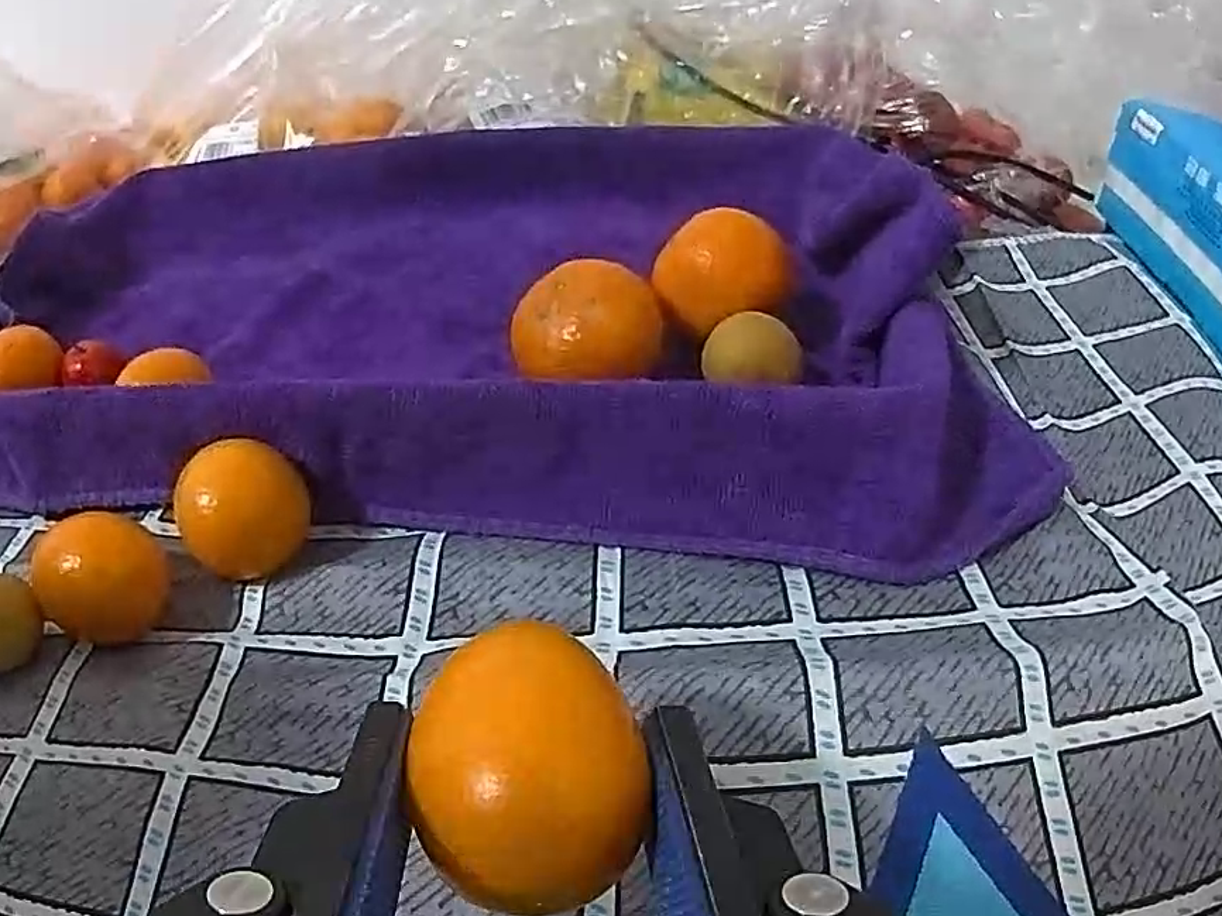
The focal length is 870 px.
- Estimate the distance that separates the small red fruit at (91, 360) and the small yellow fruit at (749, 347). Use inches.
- Roughly 8.3 in.
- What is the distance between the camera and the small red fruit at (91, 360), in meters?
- Roughly 0.266 m.
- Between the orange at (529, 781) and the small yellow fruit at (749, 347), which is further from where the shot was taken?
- The small yellow fruit.
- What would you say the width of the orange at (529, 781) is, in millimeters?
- Roughly 30 mm.
